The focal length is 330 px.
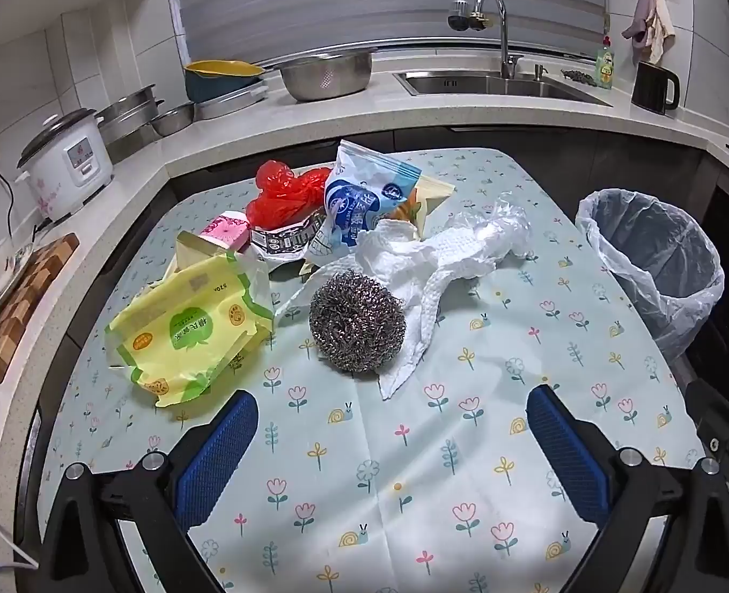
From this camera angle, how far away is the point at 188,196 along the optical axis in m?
0.653

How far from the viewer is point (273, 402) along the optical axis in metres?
0.255

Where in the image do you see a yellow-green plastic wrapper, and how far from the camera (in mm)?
[184,331], 277 mm

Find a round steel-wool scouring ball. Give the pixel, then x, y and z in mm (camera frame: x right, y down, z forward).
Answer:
[356,321], at (-5, 18, 238)

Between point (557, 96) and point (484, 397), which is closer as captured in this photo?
point (484, 397)

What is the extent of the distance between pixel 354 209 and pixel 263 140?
0.444 metres

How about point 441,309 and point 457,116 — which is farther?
point 457,116

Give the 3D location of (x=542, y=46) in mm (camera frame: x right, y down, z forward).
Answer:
(676, -987, 875)

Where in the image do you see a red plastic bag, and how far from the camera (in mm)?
(281,194), 388 mm

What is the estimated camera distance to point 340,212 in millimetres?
272

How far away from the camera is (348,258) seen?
0.275m

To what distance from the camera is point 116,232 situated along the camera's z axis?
447 mm

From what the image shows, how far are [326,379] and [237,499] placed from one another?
0.124 metres

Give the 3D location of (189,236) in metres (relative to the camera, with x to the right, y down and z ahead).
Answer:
(-0.176, -0.059, 0.294)

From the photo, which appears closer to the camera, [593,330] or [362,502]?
[362,502]

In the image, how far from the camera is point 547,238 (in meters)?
0.341

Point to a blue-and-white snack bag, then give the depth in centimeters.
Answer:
(358, 201), 26.9 centimeters

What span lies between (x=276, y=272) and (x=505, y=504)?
318mm

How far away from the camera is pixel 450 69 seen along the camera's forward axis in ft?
3.069

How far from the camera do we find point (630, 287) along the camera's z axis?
27.9 centimetres

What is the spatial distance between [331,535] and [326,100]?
831 millimetres
